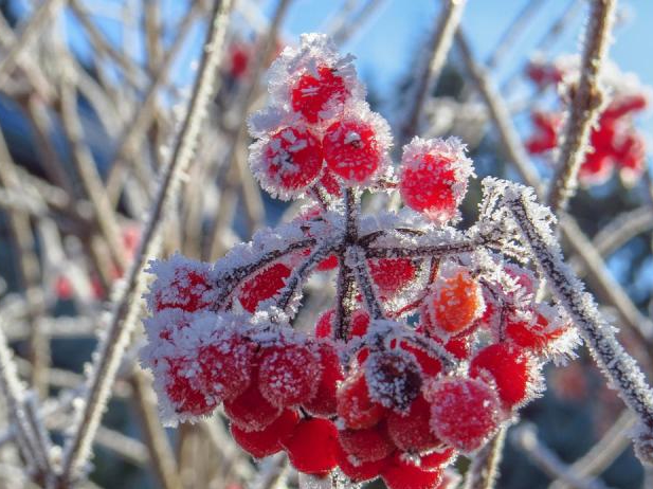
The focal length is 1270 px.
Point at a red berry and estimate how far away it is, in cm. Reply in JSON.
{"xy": [435, 177], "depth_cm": 16.9}
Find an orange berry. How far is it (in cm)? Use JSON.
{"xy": [455, 304], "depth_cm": 16.3}
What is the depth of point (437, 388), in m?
0.155
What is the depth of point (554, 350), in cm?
16.7
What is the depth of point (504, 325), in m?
0.167
